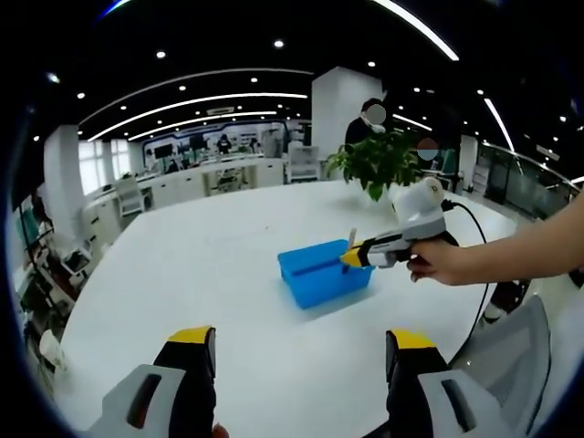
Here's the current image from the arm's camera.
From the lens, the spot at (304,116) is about 487 centimeters away.
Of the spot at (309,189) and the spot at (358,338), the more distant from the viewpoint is the spot at (309,189).
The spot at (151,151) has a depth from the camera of 354 centimeters.
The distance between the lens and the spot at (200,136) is 406 centimeters.
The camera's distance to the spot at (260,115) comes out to 451 centimeters.
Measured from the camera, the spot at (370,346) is 25 centimeters away.
